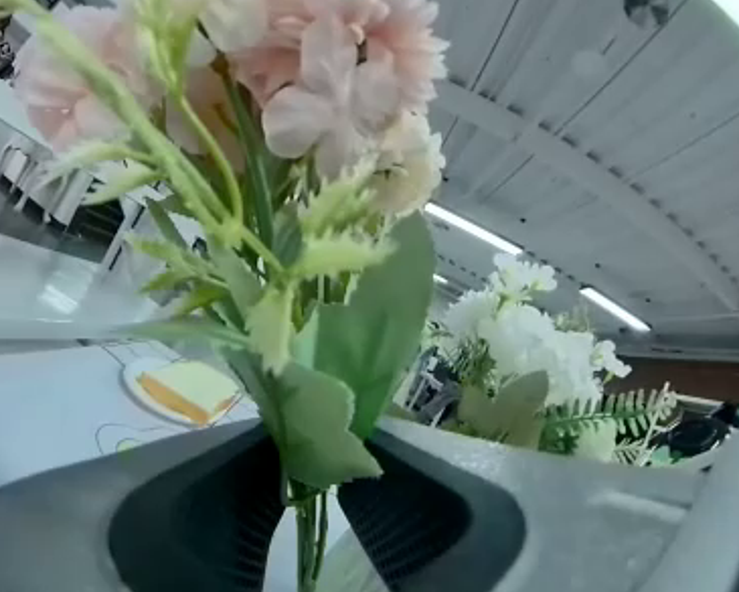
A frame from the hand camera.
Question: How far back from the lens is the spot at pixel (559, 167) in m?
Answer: 2.15 meters

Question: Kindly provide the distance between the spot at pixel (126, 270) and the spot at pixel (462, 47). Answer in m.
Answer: 2.55 meters

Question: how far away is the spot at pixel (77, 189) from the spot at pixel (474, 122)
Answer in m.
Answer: 4.08 meters

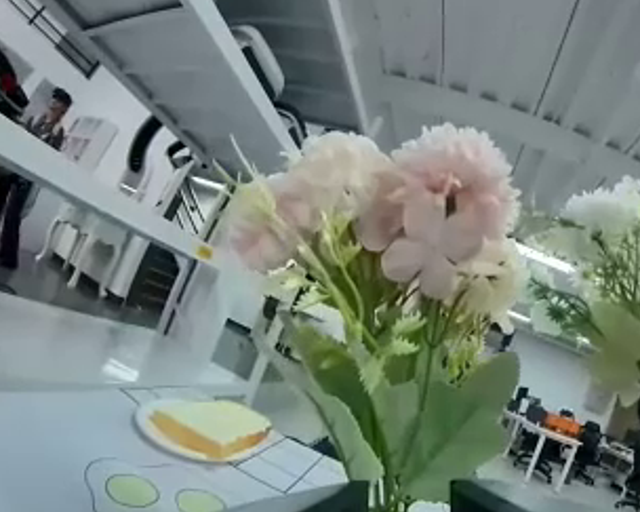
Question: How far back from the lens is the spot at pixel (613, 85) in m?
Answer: 1.34 meters

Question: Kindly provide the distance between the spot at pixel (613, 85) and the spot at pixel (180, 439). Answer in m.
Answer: 2.48 meters

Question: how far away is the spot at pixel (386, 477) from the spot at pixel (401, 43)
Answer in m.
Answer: 2.63 meters

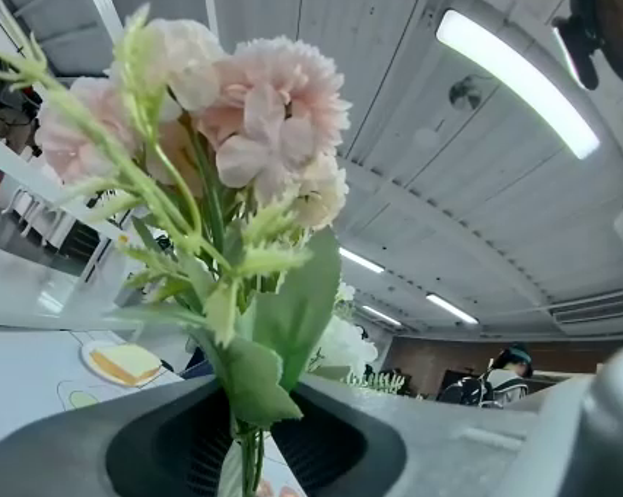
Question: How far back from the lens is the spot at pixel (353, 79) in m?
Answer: 1.63 meters

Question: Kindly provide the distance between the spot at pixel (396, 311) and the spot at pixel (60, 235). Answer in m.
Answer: 6.62 meters

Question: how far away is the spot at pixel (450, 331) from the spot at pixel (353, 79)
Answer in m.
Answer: 5.18 meters

